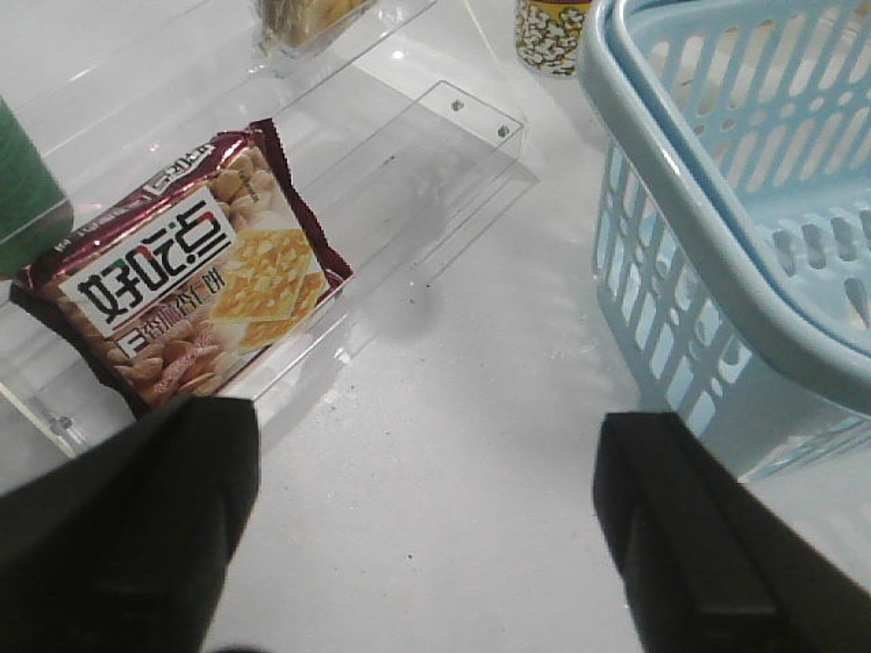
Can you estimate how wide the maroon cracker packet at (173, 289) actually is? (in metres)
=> 0.136 m, roughly.
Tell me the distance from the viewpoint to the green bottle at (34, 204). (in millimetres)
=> Maybe 310 mm.
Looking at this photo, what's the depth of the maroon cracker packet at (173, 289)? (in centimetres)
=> 32.9 cm from the camera.
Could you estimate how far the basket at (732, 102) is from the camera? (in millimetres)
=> 379 mm from the camera.
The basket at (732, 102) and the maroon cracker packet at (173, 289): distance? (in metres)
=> roughly 0.318 m
